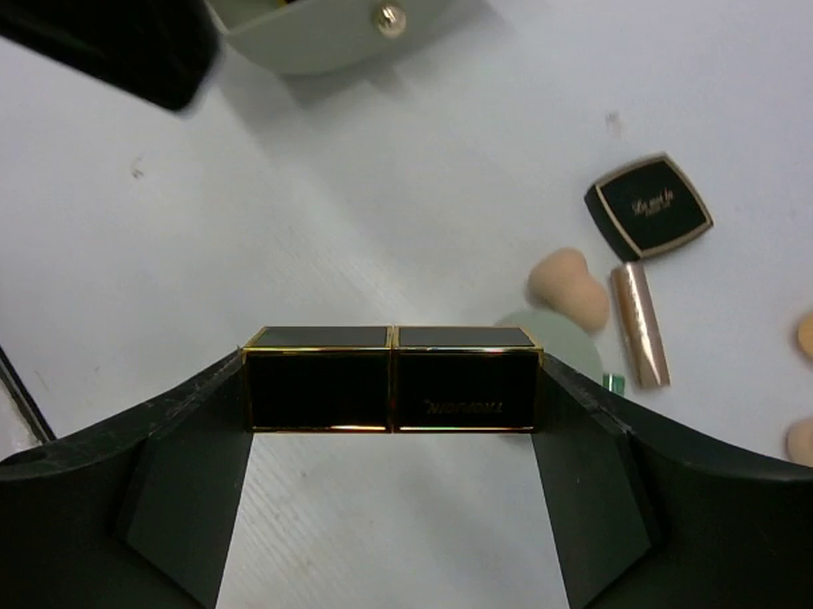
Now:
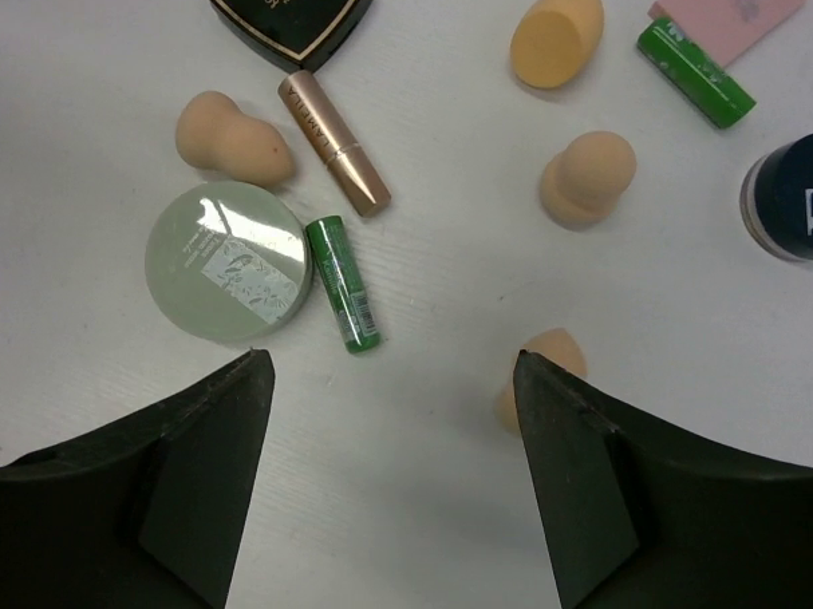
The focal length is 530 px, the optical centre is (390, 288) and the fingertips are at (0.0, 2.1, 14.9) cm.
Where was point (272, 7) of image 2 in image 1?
[636, 214]
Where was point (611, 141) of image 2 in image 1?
out of view
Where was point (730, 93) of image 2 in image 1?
out of view
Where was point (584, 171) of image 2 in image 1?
out of view
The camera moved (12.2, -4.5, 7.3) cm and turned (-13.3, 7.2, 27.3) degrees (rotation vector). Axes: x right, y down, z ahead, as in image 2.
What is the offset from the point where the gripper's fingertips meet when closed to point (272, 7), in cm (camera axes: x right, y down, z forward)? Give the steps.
Match in image 1: (636, 214)
Lens distortion: small
With the camera's turn undone = (636, 214) rotated by (13.3, -7.2, -27.3) degrees = (486, -4)
Disparity in x = 486 - 272 = 214 px
Pixels from centre = 486 - 390 = 96 px
Depth = (focal length * move right - pixels from centre * move ahead) / disparity = (530 * 12.2 - 96 * 7.3) / 214 = (6466 - 700.8) / 214 = 5765.2 / 214 = 26.9 cm
Right of the camera: about -6.1 cm
Down from the camera: about -14.4 cm
From the fingertips = (right, down, depth) - fingertips = (-6.1, -14.4, 26.9) - (0.0, 2.1, 14.9) = (-6.1, -16.5, 12.0) cm
Between the fingers? no
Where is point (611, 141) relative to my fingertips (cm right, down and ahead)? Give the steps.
Match in image 1: out of view, so can't triangulate
Depth by eye: about 23.3 cm
Right of the camera = (x - centre x) * depth / focal length = (611 - 390) * 23.3 / 530 = 9.7 cm
Down from the camera = (y - centre y) * depth / focal length = (141 - 288) * 23.3 / 530 = -6.5 cm
From the fingertips = (right, down, depth) - fingertips = (9.7, -6.5, 23.3) - (0.0, 2.1, 14.9) = (9.7, -8.6, 8.4) cm
Between the fingers? no
